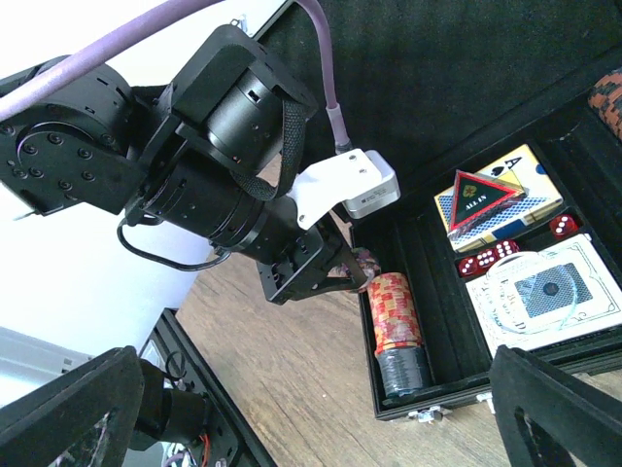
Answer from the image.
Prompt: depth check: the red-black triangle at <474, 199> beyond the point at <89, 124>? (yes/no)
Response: yes

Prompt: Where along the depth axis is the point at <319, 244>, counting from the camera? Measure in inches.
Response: Depth: 10.5 inches.

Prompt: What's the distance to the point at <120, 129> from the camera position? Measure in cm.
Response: Somewhere near 19.7 centimetres.

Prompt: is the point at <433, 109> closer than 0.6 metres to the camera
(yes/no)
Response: yes

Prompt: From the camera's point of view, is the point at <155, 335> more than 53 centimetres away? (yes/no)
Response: yes

